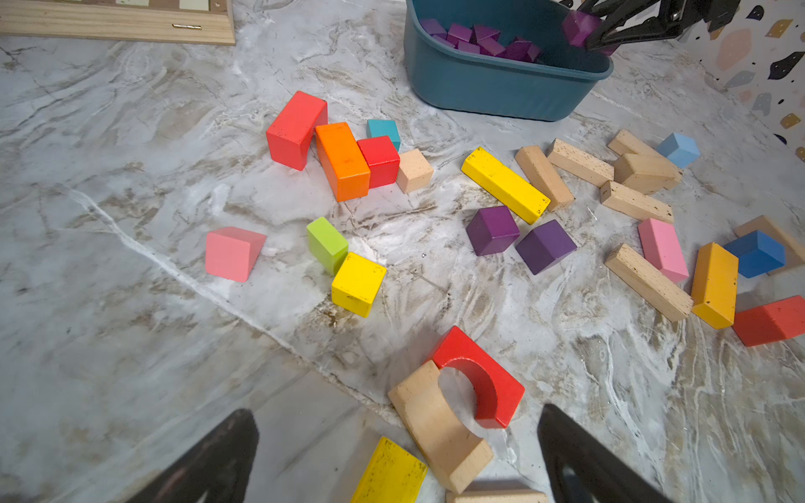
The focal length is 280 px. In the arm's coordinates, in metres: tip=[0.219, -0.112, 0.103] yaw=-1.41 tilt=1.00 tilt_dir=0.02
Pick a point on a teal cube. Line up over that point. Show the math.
Teal cube: at (378, 128)
Spot straight below the gripper: (366, 426)
Error right in the picture ≈ -0.001 m
Error up in the picture ≈ 0.242 m
Picture right, in the arm's axes = (cos(yaw), sin(yaw)) = (cos(-1.41), sin(-1.41)) = (0.160, -0.987)
Picture up, in the arm's axes = (-sin(yaw), cos(yaw)) = (0.987, 0.160)
Move = error right * picture right + error up * picture up = -0.001 * (0.160, -0.987) + 0.242 * (0.987, 0.160) = (0.239, 0.040) m
Target = tip + move = (0.219, -0.112) + (0.239, 0.040) = (0.458, -0.072) m
Length of the move = sqrt(0.239^2 + 0.040^2) = 0.242 m
Lined up already (within 0.02 m)? 0.242 >= 0.02, so no
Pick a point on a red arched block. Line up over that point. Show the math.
Red arched block: at (499, 390)
Spot straight below the gripper: (366, 426)
Error right in the picture ≈ 0.079 m
Error up in the picture ≈ 0.018 m
Picture right, in the arm's axes = (cos(yaw), sin(yaw)) = (cos(-1.41), sin(-1.41)) = (0.160, -0.987)
Picture up, in the arm's axes = (-sin(yaw), cos(yaw)) = (0.987, 0.160)
Move = error right * picture right + error up * picture up = 0.079 * (0.160, -0.987) + 0.018 * (0.987, 0.160) = (0.030, -0.075) m
Target = tip + move = (0.219, -0.112) + (0.030, -0.075) = (0.249, -0.187) m
Length of the move = sqrt(0.030^2 + (-0.075)^2) = 0.081 m
Lined up already (within 0.02 m)? 0.081 >= 0.02, so no
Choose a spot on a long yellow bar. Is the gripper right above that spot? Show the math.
Long yellow bar: at (504, 184)
Spot straight below the gripper: (366, 426)
Error right in the picture ≈ 0.125 m
Error up in the picture ≈ 0.196 m
Picture right, in the arm's axes = (cos(yaw), sin(yaw)) = (cos(-1.41), sin(-1.41)) = (0.160, -0.987)
Picture up, in the arm's axes = (-sin(yaw), cos(yaw)) = (0.987, 0.160)
Move = error right * picture right + error up * picture up = 0.125 * (0.160, -0.987) + 0.196 * (0.987, 0.160) = (0.213, -0.092) m
Target = tip + move = (0.219, -0.112) + (0.213, -0.092) = (0.432, -0.204) m
Length of the move = sqrt(0.213^2 + (-0.092)^2) = 0.232 m
Lined up (within 0.02 m)? 0.232 >= 0.02, so no
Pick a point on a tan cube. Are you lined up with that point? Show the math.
Tan cube: at (415, 173)
Spot straight below the gripper: (366, 426)
Error right in the picture ≈ 0.032 m
Error up in the picture ≈ 0.187 m
Picture right, in the arm's axes = (cos(yaw), sin(yaw)) = (cos(-1.41), sin(-1.41)) = (0.160, -0.987)
Picture up, in the arm's axes = (-sin(yaw), cos(yaw)) = (0.987, 0.160)
Move = error right * picture right + error up * picture up = 0.032 * (0.160, -0.987) + 0.187 * (0.987, 0.160) = (0.190, -0.002) m
Target = tip + move = (0.219, -0.112) + (0.190, -0.002) = (0.409, -0.114) m
Length of the move = sqrt(0.190^2 + (-0.002)^2) = 0.190 m
Lined up (within 0.02 m)? 0.190 >= 0.02, so no
